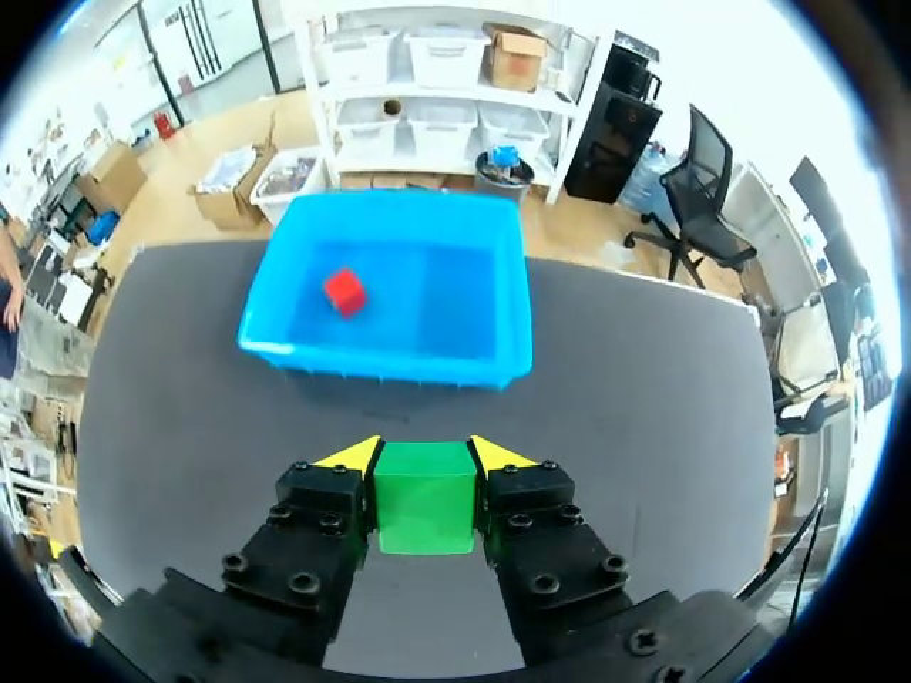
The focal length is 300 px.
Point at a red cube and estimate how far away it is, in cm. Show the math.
Pixel: (343, 288)
Edge pixels: (334, 275), (358, 311)
Apparent size = sqrt((358 - 334)^2 + (311 - 275)^2) = 43 px
Physical size: about 4.0 cm
Depth = focal length * physical size / apparent size = 300 * 4.0 / 43 = 27.9 cm
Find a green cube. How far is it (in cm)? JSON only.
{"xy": [422, 480], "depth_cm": 8.4}
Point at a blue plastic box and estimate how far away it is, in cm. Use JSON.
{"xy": [437, 256], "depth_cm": 31.1}
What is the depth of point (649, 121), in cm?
86.2
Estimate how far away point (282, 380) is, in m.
0.254
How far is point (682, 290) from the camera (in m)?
0.317
